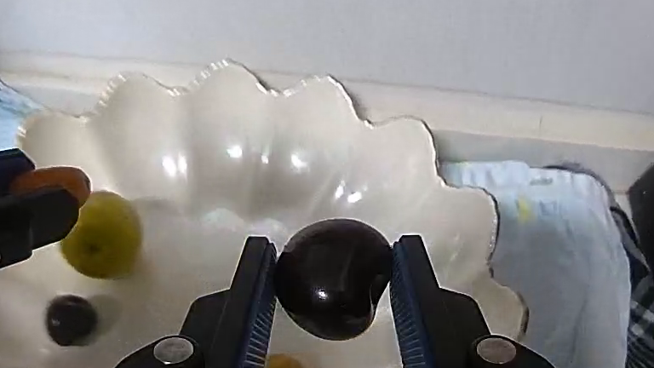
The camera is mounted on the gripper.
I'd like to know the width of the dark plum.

2.5 centimeters

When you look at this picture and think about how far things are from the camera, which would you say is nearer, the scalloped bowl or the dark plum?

The dark plum

